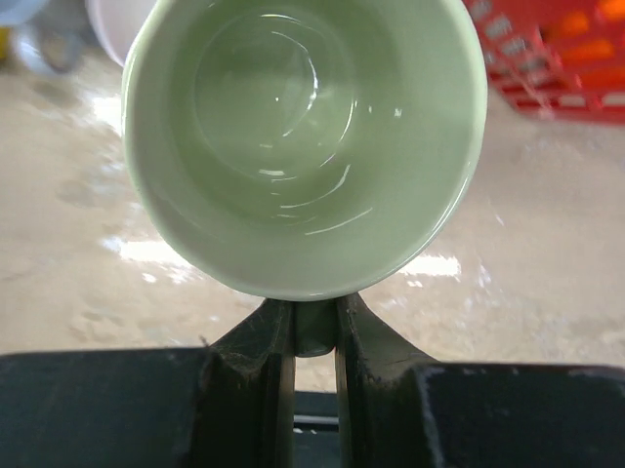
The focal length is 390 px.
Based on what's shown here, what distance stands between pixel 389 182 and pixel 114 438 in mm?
118

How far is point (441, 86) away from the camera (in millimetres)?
112

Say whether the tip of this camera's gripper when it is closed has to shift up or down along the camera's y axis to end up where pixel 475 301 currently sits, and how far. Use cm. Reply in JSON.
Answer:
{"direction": "down", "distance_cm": 3.7}

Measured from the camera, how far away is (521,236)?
327mm

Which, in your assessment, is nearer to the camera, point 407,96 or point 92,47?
point 407,96

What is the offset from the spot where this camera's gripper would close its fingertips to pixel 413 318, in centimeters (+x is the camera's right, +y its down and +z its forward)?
(8.6, 5.3, 19.9)

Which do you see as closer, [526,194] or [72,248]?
[526,194]

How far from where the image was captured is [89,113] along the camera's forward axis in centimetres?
32.6

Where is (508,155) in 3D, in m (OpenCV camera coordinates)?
(0.155, -0.070, 0.314)

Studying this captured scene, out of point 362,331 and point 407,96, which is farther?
point 407,96

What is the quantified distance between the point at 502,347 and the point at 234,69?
12.88 inches

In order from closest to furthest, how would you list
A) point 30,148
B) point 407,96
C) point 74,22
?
1. point 407,96
2. point 74,22
3. point 30,148

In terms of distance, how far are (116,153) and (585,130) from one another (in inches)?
15.47

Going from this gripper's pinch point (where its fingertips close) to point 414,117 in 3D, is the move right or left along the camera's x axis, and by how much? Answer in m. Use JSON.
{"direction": "right", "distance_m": 0.033}

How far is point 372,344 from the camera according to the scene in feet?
0.27

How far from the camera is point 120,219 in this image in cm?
34.5

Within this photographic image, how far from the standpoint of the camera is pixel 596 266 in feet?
1.08

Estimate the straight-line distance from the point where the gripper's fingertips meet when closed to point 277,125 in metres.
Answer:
0.07

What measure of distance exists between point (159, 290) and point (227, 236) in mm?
266

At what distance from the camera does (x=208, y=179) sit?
0.14 meters

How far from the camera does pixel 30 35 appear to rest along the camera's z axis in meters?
0.23

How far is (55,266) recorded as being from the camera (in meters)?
0.36

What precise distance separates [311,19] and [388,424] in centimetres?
14.6

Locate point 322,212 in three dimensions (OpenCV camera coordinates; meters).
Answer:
(0.001, -0.011, 0.147)

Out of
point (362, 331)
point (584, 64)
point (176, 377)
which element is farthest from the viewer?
point (584, 64)

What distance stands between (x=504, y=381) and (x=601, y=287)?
1.244ft

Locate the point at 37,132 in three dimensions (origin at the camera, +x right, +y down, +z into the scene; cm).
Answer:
(-24.7, -9.4, 33.2)
